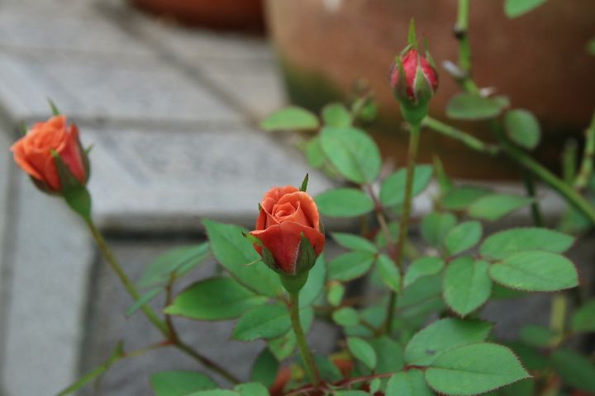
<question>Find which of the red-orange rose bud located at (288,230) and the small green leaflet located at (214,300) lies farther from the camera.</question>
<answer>the small green leaflet</answer>
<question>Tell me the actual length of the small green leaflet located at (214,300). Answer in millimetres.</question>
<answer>33 mm</answer>
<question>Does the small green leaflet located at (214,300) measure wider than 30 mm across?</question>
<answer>no</answer>
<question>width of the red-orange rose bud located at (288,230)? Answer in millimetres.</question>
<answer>24 mm</answer>
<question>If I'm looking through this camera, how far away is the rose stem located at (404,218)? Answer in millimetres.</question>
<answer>468 mm</answer>
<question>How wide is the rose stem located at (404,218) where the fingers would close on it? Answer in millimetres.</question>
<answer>2 mm</answer>
